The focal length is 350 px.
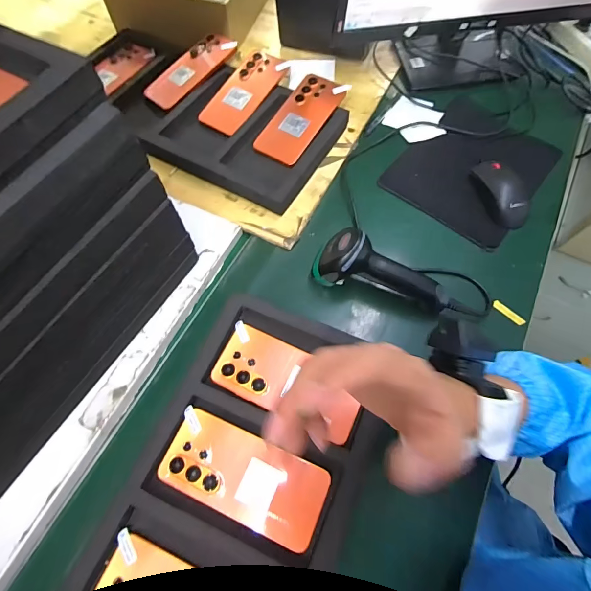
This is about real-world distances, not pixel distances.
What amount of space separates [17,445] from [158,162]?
1.378 feet

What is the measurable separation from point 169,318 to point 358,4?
0.54m

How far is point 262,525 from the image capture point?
0.34 m

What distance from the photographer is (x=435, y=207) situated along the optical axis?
531mm

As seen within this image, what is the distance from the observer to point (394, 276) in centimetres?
42.8

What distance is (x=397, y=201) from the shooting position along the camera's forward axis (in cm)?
52.7

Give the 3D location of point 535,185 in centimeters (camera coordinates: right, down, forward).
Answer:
(37.3, -17.1, 54.0)

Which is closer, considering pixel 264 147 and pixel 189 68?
pixel 264 147

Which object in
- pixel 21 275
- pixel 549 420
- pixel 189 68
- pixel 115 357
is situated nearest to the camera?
pixel 21 275

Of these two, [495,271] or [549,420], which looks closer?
[549,420]

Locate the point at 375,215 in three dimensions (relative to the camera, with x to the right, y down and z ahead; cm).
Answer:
(11.9, -11.9, 51.6)

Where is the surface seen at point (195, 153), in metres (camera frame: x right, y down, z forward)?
(-0.152, -0.215, 0.526)

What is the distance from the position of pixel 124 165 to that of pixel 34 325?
156 millimetres

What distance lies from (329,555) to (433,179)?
1.704 feet

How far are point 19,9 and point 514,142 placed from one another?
1028 millimetres

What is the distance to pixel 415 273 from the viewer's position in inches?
16.66

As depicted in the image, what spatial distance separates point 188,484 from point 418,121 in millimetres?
638

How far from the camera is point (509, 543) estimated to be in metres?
0.42

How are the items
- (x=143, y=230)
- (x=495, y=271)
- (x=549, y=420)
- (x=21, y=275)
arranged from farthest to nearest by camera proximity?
(x=495, y=271) > (x=143, y=230) > (x=549, y=420) > (x=21, y=275)

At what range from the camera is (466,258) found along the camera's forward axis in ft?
1.61

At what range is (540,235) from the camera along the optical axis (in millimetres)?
505

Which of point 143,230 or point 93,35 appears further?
point 93,35

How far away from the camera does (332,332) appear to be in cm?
41.7
